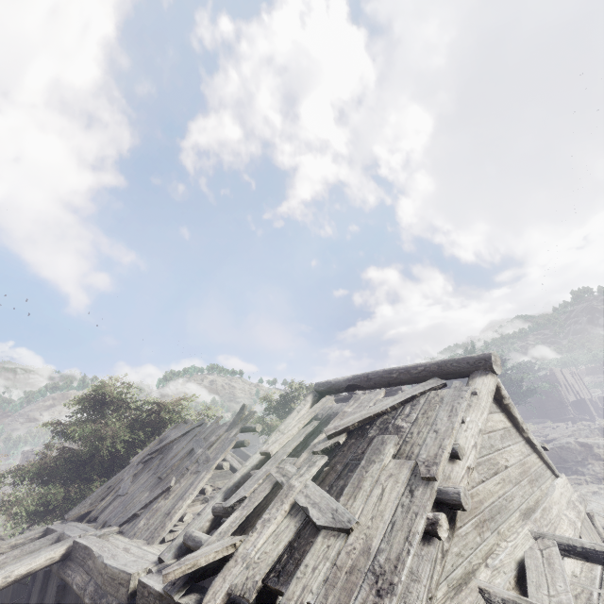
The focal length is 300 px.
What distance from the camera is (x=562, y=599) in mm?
3295

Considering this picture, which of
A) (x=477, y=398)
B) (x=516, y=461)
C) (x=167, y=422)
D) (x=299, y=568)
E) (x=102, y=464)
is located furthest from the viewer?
(x=167, y=422)

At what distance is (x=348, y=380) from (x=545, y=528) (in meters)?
4.61

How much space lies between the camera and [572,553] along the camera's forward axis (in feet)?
14.3

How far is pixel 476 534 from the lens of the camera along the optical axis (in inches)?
152

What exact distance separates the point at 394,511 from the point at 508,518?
265 centimetres

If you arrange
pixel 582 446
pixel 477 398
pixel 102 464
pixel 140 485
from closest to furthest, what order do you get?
pixel 477 398 → pixel 140 485 → pixel 102 464 → pixel 582 446

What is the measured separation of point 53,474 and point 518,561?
2132 centimetres

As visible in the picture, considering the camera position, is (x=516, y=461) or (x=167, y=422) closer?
(x=516, y=461)

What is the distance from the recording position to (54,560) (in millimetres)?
7445

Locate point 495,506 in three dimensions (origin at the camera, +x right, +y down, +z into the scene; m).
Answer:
(2.90, 3.06, 4.52)

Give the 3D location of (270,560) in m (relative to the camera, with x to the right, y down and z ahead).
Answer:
(-0.38, 3.07, 3.59)

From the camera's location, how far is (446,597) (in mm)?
3064

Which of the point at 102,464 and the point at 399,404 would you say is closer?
the point at 399,404

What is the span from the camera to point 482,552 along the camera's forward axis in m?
3.84

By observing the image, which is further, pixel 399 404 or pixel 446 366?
pixel 446 366

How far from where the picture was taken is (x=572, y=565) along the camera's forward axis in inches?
163

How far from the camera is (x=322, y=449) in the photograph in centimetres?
534

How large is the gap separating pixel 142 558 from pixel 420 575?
19.7 feet

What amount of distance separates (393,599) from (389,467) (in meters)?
1.65

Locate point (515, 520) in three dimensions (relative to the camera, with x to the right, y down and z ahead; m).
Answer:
(3.46, 3.54, 4.89)

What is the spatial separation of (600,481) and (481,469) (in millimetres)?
31032

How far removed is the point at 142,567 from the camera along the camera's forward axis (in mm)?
5211
